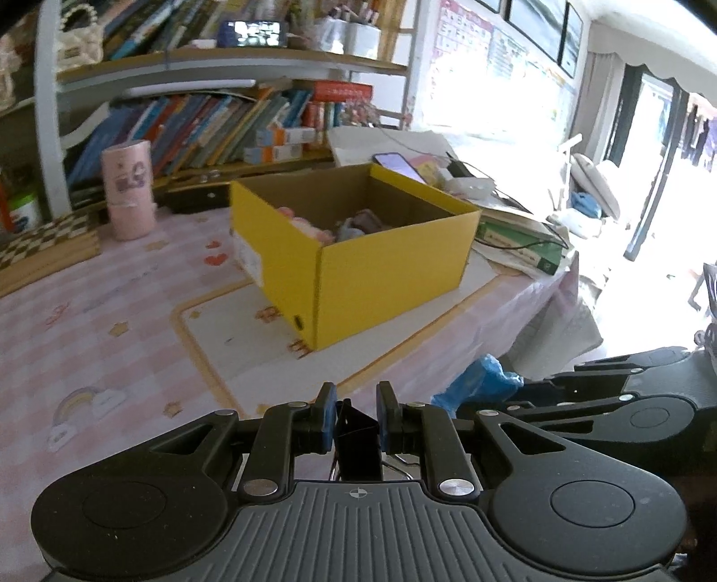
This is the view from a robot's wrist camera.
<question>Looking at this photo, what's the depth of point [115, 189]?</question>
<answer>Roughly 16.1 inches from the viewpoint.</answer>
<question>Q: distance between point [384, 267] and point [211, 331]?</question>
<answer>It comes to 7.6 inches.</answer>
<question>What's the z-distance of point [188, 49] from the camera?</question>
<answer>17.5 inches or so.</answer>
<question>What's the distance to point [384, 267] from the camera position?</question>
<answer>12.6 inches.</answer>
